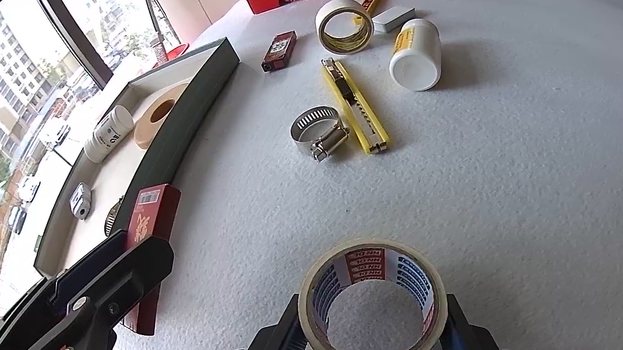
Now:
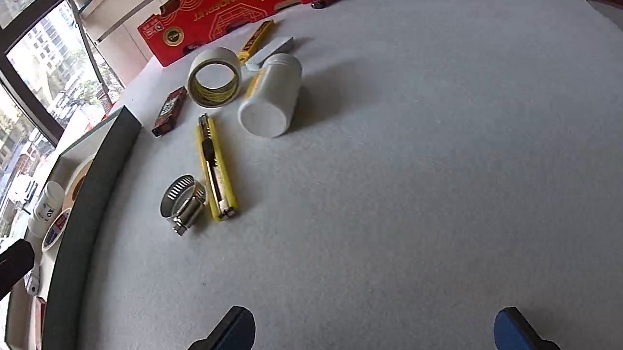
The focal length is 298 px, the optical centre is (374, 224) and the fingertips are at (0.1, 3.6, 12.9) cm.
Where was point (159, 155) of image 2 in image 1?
[269, 89]
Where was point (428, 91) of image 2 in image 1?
[551, 80]
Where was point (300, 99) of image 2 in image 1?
[442, 62]
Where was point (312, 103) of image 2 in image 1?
[448, 69]
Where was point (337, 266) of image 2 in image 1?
[502, 209]
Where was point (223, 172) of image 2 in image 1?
[368, 110]
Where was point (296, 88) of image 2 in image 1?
[439, 51]
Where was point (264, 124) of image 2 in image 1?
[413, 76]
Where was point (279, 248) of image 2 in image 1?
[437, 187]
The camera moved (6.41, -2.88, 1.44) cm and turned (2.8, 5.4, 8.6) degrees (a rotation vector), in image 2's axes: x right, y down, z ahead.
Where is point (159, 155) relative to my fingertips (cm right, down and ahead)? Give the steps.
Match in image 1: (269, 89)
Lens distortion: too large to triangulate
Depth by eye ≈ 21.0 cm
Right of the camera ≈ -19.3 cm
Down from the camera ≈ -6.2 cm
From the fingertips = (right, down, depth) − fingertips = (-19.3, -6.2, 21.0) − (0.1, 3.6, 12.9) = (-19.4, -9.8, 8.1) cm
Between the fingers? no
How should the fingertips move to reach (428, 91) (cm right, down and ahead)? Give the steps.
Match in image 1: (551, 80)
Lens distortion: too large to triangulate
Depth by eye ≈ 18.2 cm
Right of the camera ≈ 3.6 cm
Down from the camera ≈ -8.9 cm
From the fingertips = (right, down, depth) − fingertips = (3.6, -8.9, 18.2) − (0.1, 3.6, 12.9) = (3.5, -12.5, 5.3) cm
Between the fingers? no
